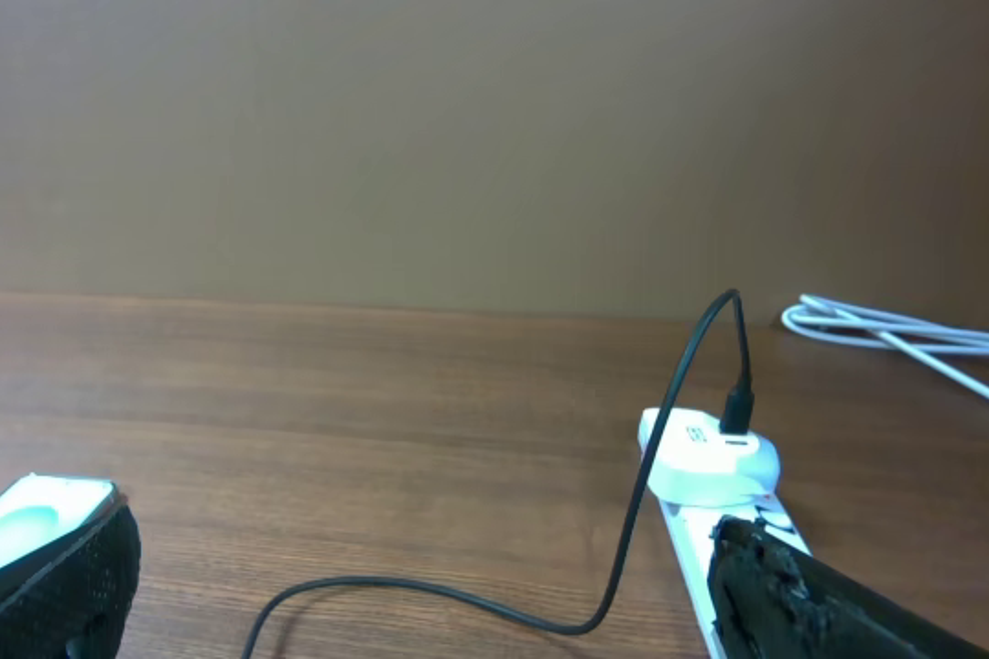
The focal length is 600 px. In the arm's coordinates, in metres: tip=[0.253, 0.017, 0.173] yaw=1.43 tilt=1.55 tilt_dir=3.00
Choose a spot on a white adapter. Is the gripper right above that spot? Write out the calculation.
White adapter: at (715, 469)
Spot straight below the gripper: below the picture
Offset right in the picture ~ 0.157 m
Offset up in the picture ~ 0.189 m
Picture right, in the arm's axes = (cos(yaw), sin(yaw)) = (cos(1.43), sin(1.43)) = (0.140, 0.990)
Picture up, in the arm's axes = (-sin(yaw), cos(yaw)) = (-0.990, 0.140)
Move = offset right * picture right + offset up * picture up = 0.157 * (0.140, 0.990) + 0.189 * (-0.990, 0.140) = (-0.165, 0.182) m
Goal = tip + move = (0.253, 0.017) + (-0.165, 0.182) = (0.088, 0.199) m
Distance to move = sqrt((-0.165)**2 + 0.182**2) = 0.246 m
Lined up (within 0.02 m)? 0.246 >= 0.02, so no
